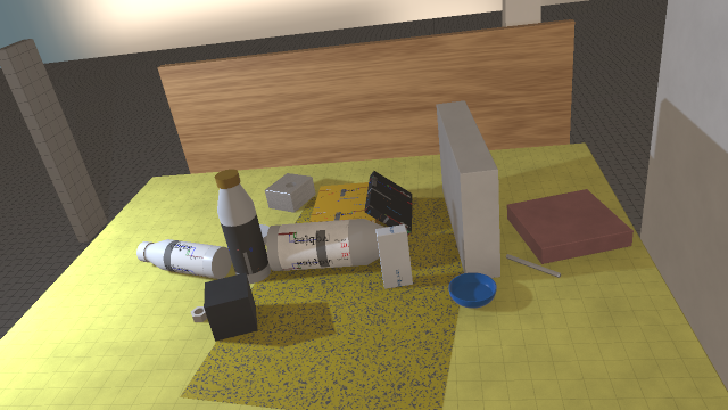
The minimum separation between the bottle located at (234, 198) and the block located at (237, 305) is 1.9 inches.
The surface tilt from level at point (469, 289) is 0 deg.
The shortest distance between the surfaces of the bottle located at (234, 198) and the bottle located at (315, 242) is 0.3 inches.
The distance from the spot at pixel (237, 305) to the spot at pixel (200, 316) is 3.0 inches.
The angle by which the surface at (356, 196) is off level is 0 deg.
